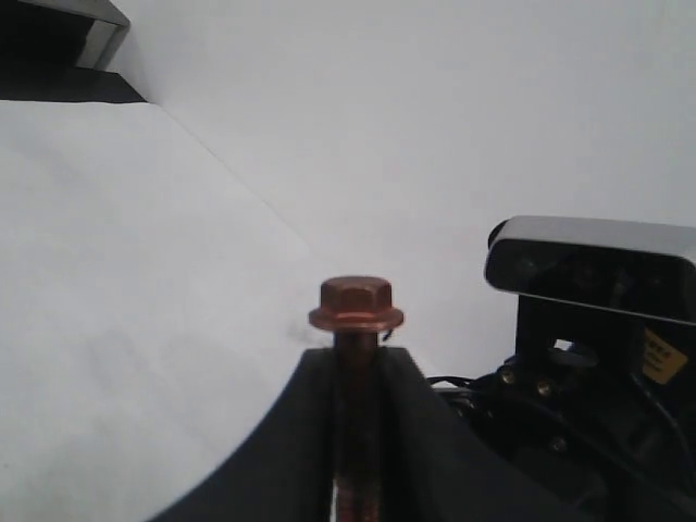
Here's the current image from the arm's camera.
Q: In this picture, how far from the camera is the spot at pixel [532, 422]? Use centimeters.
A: About 17.7 centimeters
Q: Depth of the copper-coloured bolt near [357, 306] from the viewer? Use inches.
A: About 4.2 inches
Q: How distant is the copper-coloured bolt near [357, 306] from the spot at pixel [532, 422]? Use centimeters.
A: About 10.3 centimeters
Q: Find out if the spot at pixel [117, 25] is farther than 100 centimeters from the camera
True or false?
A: False
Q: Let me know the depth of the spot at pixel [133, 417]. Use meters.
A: About 0.371 meters
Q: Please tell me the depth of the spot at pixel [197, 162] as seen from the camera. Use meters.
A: About 0.671 meters
